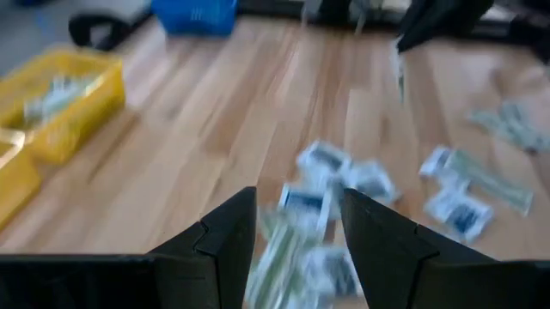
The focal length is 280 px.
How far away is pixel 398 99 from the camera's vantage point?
15.98 inches

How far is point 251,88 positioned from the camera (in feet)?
1.38

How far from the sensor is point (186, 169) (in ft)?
1.04

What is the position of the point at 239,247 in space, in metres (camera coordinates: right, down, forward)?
(-0.010, 0.024, 0.076)

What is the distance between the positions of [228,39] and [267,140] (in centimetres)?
27.8

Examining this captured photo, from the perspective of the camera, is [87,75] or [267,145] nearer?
[267,145]

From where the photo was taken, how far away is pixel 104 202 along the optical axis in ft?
0.94

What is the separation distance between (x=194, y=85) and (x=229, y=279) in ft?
1.31

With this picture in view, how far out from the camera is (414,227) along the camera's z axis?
73mm

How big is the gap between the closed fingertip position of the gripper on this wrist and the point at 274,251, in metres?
0.15

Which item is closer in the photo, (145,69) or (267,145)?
(267,145)

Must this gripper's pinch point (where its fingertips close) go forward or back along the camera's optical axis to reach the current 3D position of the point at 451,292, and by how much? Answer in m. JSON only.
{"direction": "back", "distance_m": 0.059}

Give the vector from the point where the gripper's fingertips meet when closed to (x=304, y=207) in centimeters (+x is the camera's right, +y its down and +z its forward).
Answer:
(1.8, 3.1, 17.1)

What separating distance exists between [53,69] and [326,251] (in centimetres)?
42.3

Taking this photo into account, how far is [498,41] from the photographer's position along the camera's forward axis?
518 mm

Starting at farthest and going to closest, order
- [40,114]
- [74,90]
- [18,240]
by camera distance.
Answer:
[74,90] > [40,114] > [18,240]

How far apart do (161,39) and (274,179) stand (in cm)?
38.4

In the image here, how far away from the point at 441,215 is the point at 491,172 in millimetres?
98

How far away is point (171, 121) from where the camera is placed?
0.37 metres

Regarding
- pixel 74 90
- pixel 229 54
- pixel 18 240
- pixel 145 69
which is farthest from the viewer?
pixel 229 54

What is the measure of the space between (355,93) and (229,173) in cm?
22.8

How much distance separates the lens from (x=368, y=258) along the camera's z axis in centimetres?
8.4

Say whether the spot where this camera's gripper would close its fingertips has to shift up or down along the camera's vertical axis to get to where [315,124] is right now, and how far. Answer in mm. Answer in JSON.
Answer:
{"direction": "up", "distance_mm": 63}

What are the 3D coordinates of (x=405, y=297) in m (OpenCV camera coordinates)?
(0.030, 0.033, 0.065)

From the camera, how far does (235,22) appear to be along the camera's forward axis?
566 millimetres

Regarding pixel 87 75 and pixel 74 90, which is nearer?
pixel 74 90

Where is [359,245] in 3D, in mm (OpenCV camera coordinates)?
(27, 28, 89)
